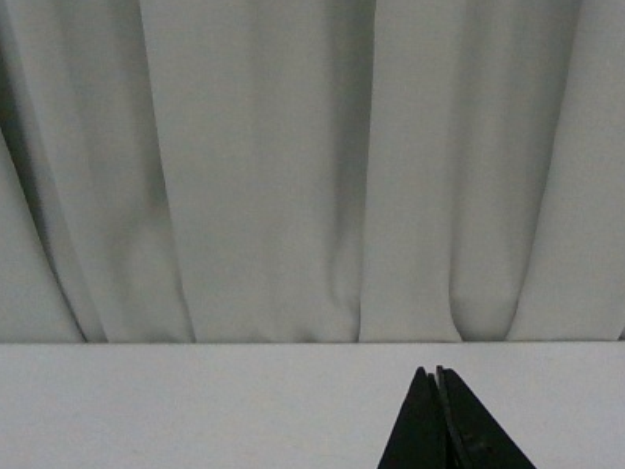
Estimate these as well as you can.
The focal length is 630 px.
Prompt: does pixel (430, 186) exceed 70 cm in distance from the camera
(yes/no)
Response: No

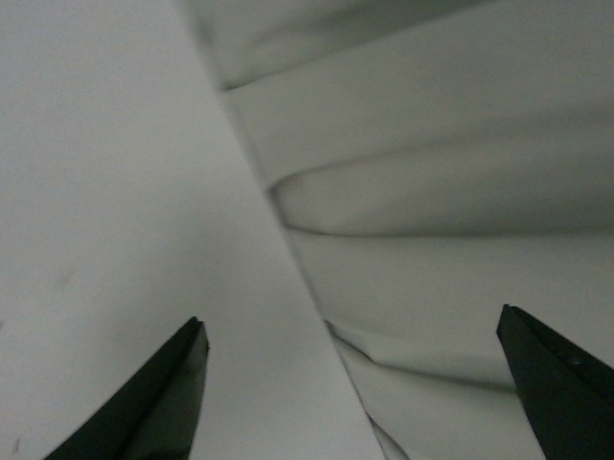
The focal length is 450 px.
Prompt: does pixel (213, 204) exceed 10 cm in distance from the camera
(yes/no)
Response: Yes

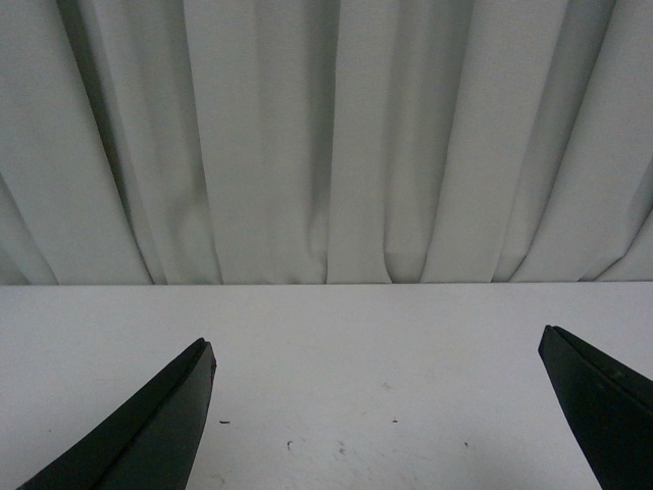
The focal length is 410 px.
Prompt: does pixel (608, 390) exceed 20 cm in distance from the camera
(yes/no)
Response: No

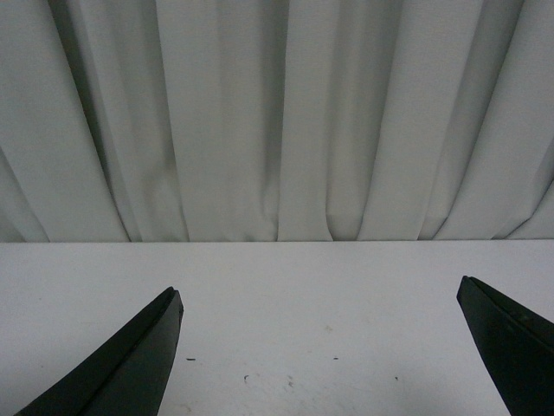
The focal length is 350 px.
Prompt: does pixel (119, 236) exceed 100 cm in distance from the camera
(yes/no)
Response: No

